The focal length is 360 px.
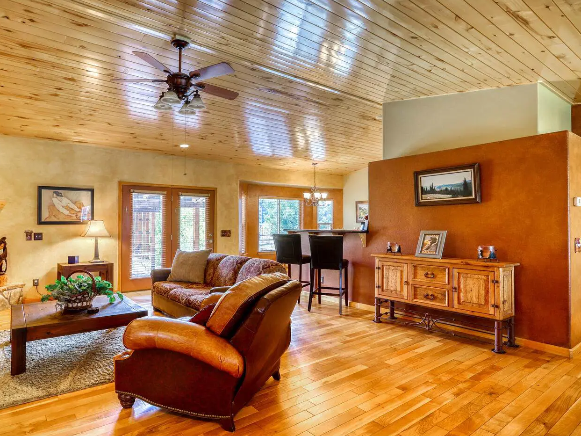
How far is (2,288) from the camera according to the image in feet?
16.1

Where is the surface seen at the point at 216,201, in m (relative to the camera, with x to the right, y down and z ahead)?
(-1.51, -0.33, 7.34)

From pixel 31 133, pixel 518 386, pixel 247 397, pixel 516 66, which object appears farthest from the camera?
pixel 31 133

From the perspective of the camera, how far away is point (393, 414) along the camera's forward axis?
2.32 m

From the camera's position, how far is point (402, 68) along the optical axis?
366 cm

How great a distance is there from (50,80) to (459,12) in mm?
3678

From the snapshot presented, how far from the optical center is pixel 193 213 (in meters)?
7.08

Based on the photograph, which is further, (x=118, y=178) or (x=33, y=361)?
(x=118, y=178)

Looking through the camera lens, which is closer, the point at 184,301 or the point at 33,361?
the point at 33,361

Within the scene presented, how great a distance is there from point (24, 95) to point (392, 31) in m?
3.80

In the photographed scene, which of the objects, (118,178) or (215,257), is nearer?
(215,257)

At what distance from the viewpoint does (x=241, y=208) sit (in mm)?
8076

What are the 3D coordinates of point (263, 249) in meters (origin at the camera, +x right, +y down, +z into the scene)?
(-0.63, 0.74, 8.48)

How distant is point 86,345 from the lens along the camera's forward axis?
352 cm

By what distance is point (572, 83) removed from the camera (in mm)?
4023

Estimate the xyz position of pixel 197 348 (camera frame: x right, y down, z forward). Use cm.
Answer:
(-55, 77, 210)

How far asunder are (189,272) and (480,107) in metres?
4.04

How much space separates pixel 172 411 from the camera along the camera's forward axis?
2.32 meters

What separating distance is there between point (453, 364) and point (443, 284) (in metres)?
0.92

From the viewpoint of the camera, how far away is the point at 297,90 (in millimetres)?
4058

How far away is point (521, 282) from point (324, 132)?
3.36 meters

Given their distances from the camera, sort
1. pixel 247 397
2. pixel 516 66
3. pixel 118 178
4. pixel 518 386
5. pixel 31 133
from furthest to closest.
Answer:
1. pixel 118 178
2. pixel 31 133
3. pixel 516 66
4. pixel 518 386
5. pixel 247 397

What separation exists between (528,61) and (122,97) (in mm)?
4132
